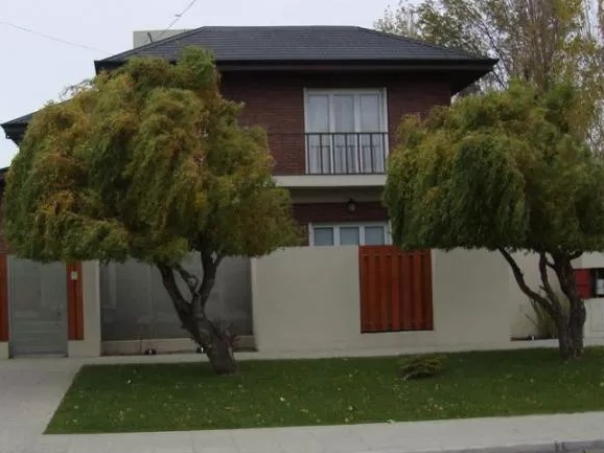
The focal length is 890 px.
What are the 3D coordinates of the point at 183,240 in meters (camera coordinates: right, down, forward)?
(-1.57, 0.18, 11.71)

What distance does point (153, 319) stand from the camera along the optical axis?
665 inches

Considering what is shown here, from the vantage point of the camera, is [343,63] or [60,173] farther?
[343,63]

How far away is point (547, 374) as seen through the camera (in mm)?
13454

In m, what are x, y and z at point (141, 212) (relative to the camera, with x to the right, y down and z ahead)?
(-2.11, -0.18, 11.60)

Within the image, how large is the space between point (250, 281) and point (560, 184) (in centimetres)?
671

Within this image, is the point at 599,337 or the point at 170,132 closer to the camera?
the point at 170,132

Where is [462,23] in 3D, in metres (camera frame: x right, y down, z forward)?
(5.03, -6.39, 28.96)

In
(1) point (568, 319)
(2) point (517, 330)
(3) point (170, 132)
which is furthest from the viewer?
(2) point (517, 330)

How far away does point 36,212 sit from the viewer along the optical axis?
11.8 m

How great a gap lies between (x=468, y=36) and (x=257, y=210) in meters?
18.2

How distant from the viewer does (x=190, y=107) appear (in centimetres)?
1181

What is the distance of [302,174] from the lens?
20.1 m

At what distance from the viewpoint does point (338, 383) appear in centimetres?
1290

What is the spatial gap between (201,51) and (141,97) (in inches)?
42.3

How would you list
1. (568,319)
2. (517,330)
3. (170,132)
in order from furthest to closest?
(517,330) → (568,319) → (170,132)

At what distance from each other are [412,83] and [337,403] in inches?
449

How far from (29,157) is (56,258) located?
1.68m

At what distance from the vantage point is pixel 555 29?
25792 mm

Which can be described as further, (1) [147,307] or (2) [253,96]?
(2) [253,96]

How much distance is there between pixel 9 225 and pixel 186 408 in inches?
151

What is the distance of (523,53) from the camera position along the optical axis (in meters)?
26.2

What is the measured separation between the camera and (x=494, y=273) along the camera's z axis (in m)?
17.5
